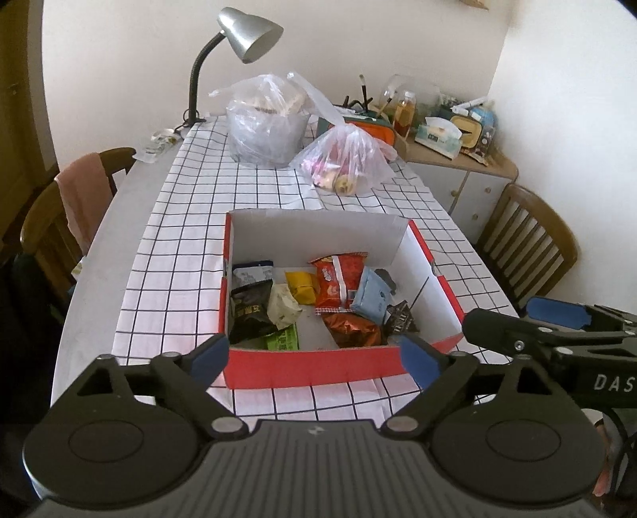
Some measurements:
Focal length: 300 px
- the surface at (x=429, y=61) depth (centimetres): 89.8
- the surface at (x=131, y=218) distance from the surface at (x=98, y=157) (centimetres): 31.4
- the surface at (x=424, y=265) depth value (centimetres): 39.9
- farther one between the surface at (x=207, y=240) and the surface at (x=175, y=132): surface at (x=175, y=132)
